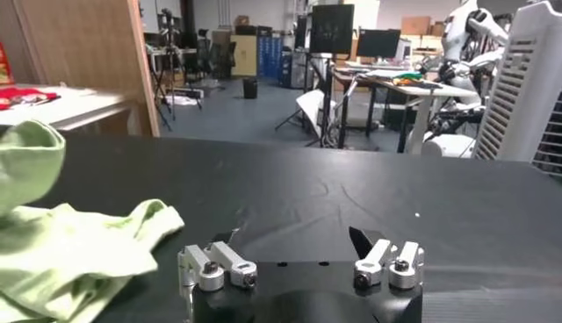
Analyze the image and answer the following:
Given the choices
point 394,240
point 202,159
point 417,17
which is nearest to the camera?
point 394,240

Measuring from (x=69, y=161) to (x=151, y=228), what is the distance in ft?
1.059

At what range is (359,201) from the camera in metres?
0.422

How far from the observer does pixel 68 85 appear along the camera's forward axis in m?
1.413

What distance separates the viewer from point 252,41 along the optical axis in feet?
22.688

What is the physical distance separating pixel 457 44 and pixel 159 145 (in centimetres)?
256.0

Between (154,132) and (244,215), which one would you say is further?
(154,132)

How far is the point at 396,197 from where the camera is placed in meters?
0.432

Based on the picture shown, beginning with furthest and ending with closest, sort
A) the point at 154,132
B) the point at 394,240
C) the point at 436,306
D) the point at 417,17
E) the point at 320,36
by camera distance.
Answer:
the point at 417,17
the point at 320,36
the point at 154,132
the point at 394,240
the point at 436,306

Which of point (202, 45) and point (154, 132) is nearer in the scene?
point (154, 132)

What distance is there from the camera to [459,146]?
244.3cm

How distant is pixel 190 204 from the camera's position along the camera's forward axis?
401mm

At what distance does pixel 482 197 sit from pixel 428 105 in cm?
122.3

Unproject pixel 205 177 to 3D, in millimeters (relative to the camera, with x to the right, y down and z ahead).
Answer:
(-126, 19, 475)

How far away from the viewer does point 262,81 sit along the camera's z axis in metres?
7.015

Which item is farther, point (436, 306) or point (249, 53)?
point (249, 53)

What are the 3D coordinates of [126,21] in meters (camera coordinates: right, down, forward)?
(-0.725, -0.674, 1.333)

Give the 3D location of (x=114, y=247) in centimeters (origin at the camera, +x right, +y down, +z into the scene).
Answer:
(-15.7, 7.6, 26.8)

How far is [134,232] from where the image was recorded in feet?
1.011

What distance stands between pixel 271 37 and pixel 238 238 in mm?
7288

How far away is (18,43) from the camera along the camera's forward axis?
4.297 feet

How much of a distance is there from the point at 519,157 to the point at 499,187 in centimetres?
64.9

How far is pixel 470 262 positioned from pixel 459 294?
0.180ft
